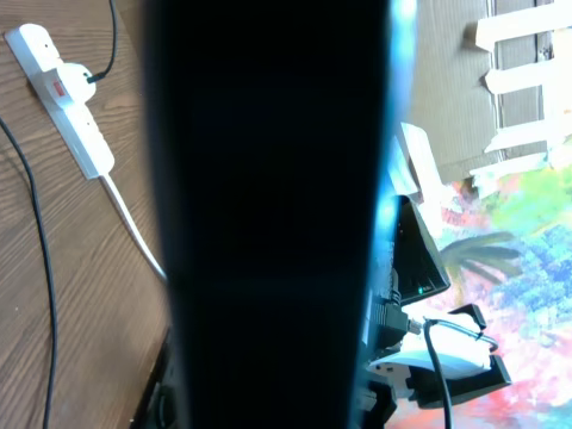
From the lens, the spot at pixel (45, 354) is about 39.1 cm away.
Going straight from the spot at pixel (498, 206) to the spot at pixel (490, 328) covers 41.6 cm.
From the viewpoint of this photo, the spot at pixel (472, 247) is 107.0 cm away.
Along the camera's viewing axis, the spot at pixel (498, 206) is 101.3 cm out.
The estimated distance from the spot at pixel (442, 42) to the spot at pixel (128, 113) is 67.1 cm.
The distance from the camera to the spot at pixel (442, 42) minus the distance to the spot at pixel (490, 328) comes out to -35.2 cm.
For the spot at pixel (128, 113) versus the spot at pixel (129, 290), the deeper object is the spot at pixel (128, 113).
